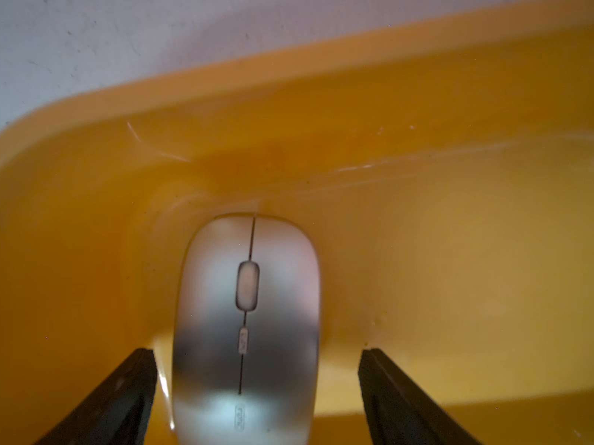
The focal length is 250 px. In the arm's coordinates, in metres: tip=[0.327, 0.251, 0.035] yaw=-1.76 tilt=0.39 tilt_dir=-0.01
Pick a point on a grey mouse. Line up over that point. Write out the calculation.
Grey mouse: at (245, 342)
Spot straight below the gripper: (266, 364)
Error right in the image ≈ -0.007 m
Error up in the image ≈ 0.010 m
Image right, in the arm's axes = (cos(yaw), sin(yaw)) = (cos(-1.76), sin(-1.76)) = (-0.188, -0.982)
Image up, in the arm's axes = (-sin(yaw), cos(yaw)) = (0.982, -0.188)
Move = error right * image right + error up * image up = -0.007 * (-0.188, -0.982) + 0.010 * (0.982, -0.188) = (0.011, 0.005) m
Target = tip + move = (0.327, 0.251) + (0.011, 0.005) = (0.338, 0.256) m
Distance to move = sqrt(0.011^2 + 0.005^2) = 0.012 m
Lined up already (within 0.02 m)? 0.012 < 0.02, so yes
